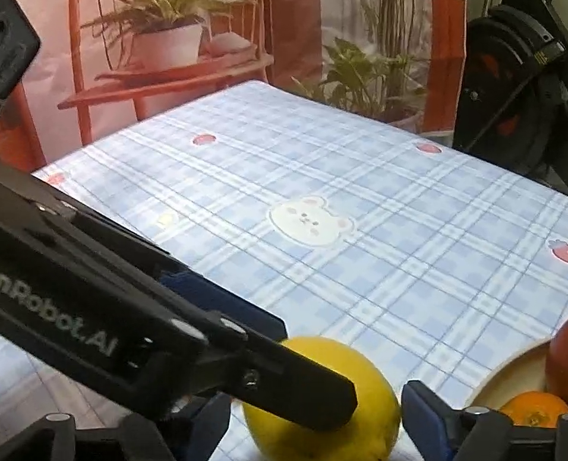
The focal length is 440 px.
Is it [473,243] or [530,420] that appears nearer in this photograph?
[530,420]

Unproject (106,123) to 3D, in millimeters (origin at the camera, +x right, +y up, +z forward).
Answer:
(-372, 231, 864)

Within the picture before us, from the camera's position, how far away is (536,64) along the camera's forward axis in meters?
0.849

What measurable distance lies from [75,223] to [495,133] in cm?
115.9

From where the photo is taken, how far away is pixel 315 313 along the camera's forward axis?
0.233 meters

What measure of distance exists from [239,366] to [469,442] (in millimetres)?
57

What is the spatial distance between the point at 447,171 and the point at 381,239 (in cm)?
11.9

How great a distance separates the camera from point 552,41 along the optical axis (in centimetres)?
81.6

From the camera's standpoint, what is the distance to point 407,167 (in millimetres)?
366

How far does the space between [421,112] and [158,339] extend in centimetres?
109.4

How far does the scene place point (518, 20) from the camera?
2.894 feet

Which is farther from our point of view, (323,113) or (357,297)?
(323,113)

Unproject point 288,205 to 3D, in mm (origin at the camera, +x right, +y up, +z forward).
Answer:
(3, 19, 325)

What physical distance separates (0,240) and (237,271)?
20.1 centimetres

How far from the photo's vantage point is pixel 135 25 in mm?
773

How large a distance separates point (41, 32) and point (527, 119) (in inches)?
42.99

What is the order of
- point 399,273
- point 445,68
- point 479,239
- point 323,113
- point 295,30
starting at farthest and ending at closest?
point 445,68 > point 295,30 > point 323,113 > point 479,239 > point 399,273

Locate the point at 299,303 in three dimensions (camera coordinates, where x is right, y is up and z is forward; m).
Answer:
(0.008, -0.040, 0.240)

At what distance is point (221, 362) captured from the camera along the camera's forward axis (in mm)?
99

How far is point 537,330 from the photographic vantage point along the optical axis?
20.8 centimetres

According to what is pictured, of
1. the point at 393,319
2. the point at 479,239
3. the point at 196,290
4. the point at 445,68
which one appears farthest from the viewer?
the point at 445,68

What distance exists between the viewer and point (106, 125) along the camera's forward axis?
2.841 ft

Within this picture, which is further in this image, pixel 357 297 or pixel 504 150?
pixel 504 150
